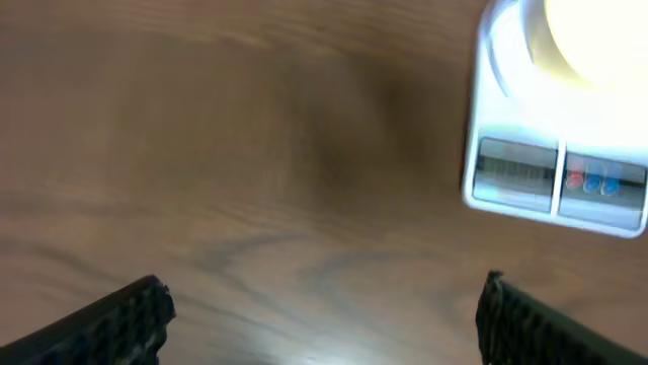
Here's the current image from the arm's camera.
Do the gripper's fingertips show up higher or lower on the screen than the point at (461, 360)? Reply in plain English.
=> The gripper's fingertips are higher in the 2D image.
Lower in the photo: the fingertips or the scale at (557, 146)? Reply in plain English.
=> The fingertips are lower in the photo.
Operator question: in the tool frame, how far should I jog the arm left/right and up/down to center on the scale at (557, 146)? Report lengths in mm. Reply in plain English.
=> In gripper coordinates, pointing the fingers straight at the scale at (557, 146) calls for a shift of 198 millimeters to the right and 23 millimeters down.
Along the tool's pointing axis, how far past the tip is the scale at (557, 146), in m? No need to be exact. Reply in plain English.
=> The forward offset of the scale at (557, 146) from the gripper's fingertips along the approach axis is 0.20 meters.
